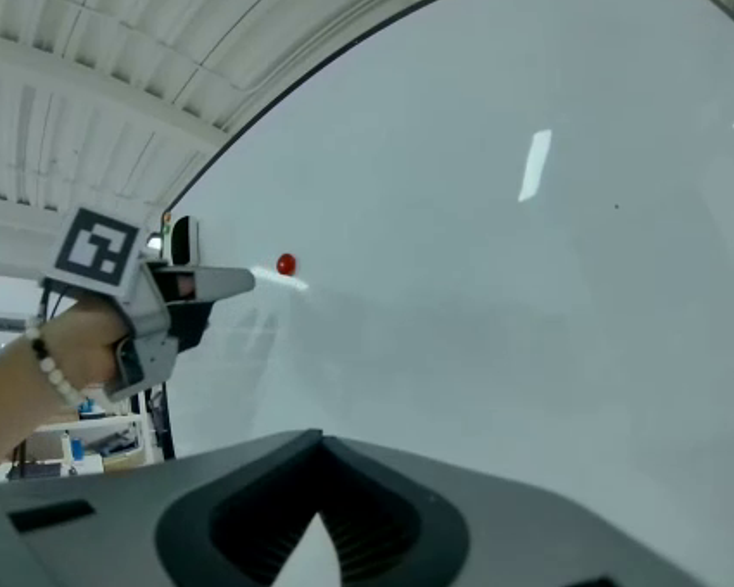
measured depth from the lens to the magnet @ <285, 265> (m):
0.324
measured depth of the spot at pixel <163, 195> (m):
1.848
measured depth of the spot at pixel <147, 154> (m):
1.391
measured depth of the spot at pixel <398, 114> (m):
0.284
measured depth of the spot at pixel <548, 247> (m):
0.205
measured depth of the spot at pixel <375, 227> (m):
0.280
